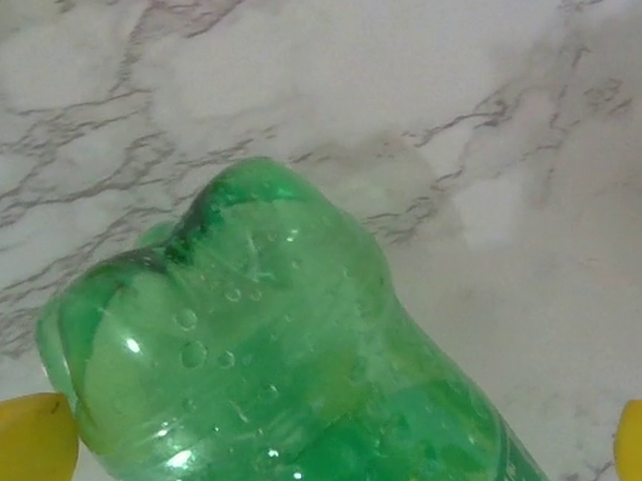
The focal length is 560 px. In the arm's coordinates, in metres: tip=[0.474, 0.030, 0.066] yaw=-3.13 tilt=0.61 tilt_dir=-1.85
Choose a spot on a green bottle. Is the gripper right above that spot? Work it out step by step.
Green bottle: pixel (273, 391)
Spot straight below the gripper: (345, 424)
Offset right in the picture ≈ -0.012 m
Offset up in the picture ≈ 0.005 m
Picture right, in the arm's axes = (cos(yaw), sin(yaw)) = (cos(-3.13), sin(-3.13)) = (-1.000, -0.012)
Picture up, in the arm's axes = (-sin(yaw), cos(yaw)) = (0.012, -1.000)
Move = offset right * picture right + offset up * picture up = -0.012 * (-1.000, -0.012) + 0.005 * (0.012, -1.000) = (0.012, -0.005) m
Goal = tip + move = (0.474, 0.030) + (0.012, -0.005) = (0.486, 0.025) m
Distance to move = sqrt(0.012^2 + (-0.005)^2) = 0.013 m
Lined up (within 0.02 m)? 0.013 < 0.02, so yes
